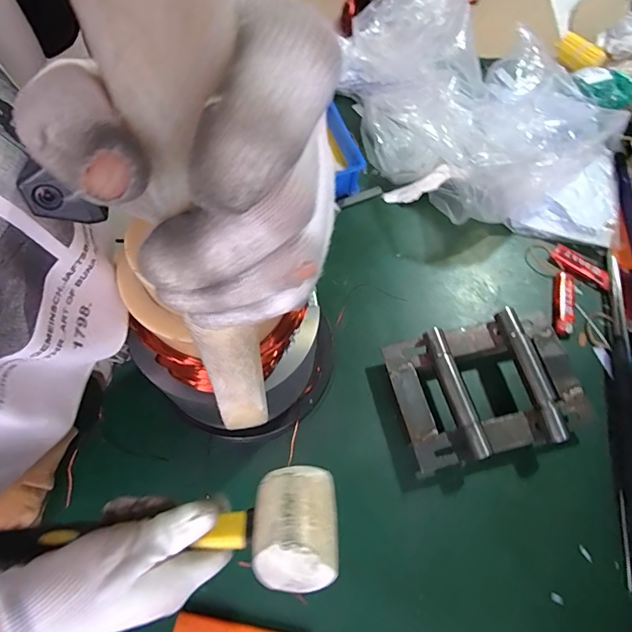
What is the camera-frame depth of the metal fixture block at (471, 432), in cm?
45.1
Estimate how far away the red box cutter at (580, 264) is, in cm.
53.4
